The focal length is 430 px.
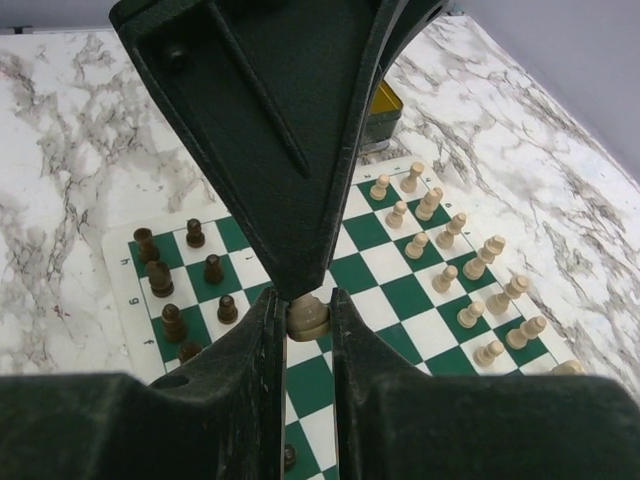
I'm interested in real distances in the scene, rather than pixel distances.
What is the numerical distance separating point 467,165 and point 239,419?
48.3 centimetres

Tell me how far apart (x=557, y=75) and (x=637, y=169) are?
176 mm

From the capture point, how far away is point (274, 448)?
0.09 meters

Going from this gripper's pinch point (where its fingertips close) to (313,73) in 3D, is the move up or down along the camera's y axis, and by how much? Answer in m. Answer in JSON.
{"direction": "up", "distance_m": 0.063}

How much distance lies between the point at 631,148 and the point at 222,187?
0.61m

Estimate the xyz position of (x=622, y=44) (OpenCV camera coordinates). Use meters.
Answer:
(0.373, -0.241, 0.525)

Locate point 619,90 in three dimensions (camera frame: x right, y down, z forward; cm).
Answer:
(38.1, -19.0, 54.3)

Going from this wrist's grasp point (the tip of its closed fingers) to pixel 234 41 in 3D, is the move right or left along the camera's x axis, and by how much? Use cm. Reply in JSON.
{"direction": "left", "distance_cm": 1.8}

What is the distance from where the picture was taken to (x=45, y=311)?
0.32 m

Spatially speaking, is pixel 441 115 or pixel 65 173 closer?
pixel 65 173

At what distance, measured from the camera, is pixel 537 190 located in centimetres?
49.0

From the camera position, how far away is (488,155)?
511mm

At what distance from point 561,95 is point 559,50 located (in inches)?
2.43

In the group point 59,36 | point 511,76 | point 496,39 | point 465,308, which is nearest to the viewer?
point 465,308

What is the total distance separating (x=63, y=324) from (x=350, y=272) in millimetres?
227

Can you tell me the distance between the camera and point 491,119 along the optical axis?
0.56 metres

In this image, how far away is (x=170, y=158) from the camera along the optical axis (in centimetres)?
42.6

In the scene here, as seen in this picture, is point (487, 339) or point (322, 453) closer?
point (322, 453)

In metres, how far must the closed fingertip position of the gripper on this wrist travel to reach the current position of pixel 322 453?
0.19

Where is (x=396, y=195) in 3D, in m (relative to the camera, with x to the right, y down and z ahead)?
(0.079, -0.046, 0.447)

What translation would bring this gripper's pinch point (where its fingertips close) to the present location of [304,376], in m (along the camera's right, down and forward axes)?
(-0.008, 0.082, 0.175)

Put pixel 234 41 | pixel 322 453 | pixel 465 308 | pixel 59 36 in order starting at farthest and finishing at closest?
pixel 59 36, pixel 465 308, pixel 322 453, pixel 234 41

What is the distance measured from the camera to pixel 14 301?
12.68 inches

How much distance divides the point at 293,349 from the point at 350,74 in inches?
10.08

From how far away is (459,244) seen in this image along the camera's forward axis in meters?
0.42

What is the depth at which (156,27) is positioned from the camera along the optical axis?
0.331 ft
